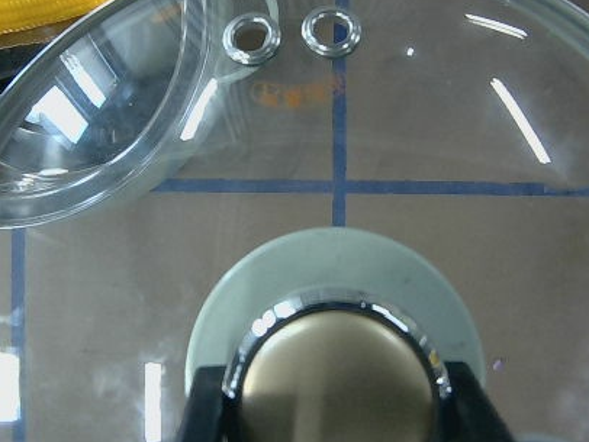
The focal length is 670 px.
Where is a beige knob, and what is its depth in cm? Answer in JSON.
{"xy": [340, 393], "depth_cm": 13.7}
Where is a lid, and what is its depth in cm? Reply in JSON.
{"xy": [565, 197], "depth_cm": 49.2}
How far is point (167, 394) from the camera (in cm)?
22.1
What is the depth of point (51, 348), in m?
0.221
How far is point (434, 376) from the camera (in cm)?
13.9
